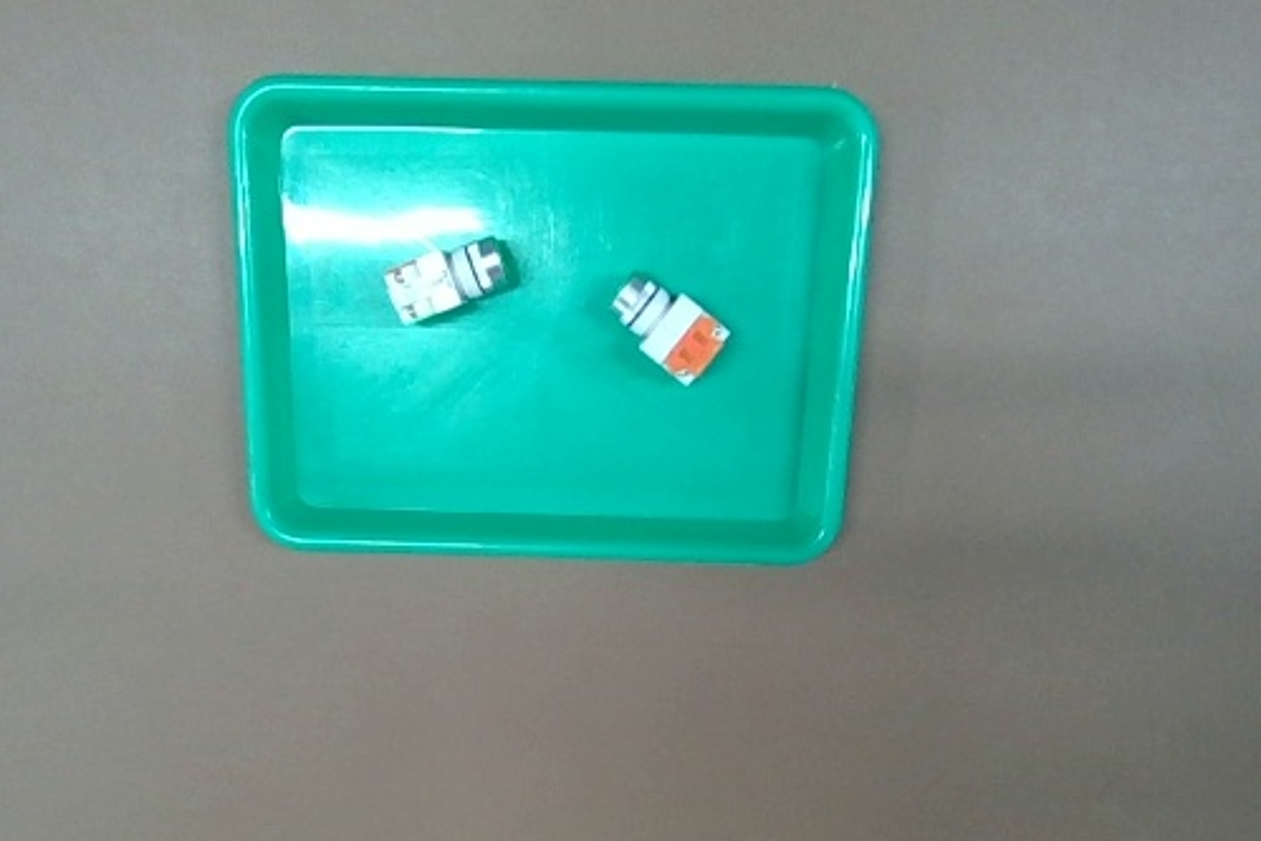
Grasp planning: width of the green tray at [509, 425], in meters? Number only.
0.334
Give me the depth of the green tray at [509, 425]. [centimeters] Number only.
56.8
